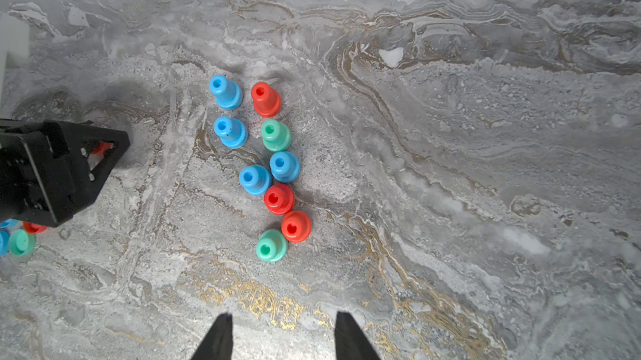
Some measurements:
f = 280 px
Question: With a tolerance of 2 cm, is the gripper pointed at the red cap at column 266, row 97?
Answer: nope

Question: With a tolerance of 3 cm, is the gripper pointed at the green cap at column 271, row 245?
Answer: nope

Question: Suppose you drive the end effector forward by 5 cm. Would you still come up short of the green cap at column 271, row 245?
Answer: yep

Question: How far is the red cap at column 266, row 97 from where the picture was taken (cm)?
Answer: around 23.9 cm

